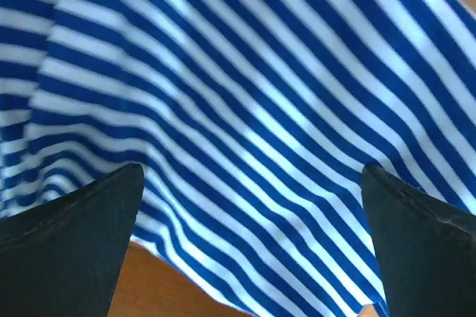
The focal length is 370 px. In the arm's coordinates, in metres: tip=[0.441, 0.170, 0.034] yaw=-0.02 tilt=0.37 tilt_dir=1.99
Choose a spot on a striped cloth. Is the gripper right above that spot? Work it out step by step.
Striped cloth: pixel (254, 49)
Where the gripper would land: (251, 173)
Offset right in the picture ≈ 0.002 m
Offset up in the picture ≈ 0.052 m
Picture right, in the arm's axes = (cos(yaw), sin(yaw)) = (cos(-0.02), sin(-0.02)) = (1.000, -0.020)
Picture up, in the arm's axes = (-sin(yaw), cos(yaw)) = (0.020, 1.000)
Move = offset right * picture right + offset up * picture up = 0.002 * (1.000, -0.020) + 0.052 * (0.020, 1.000) = (0.003, 0.052) m
New position = tip + move = (0.441, 0.170) + (0.003, 0.052) = (0.444, 0.222) m
Distance to move = sqrt(0.003^2 + 0.052^2) = 0.052 m
Lined up (within 0.02 m)? 0.052 >= 0.02, so no
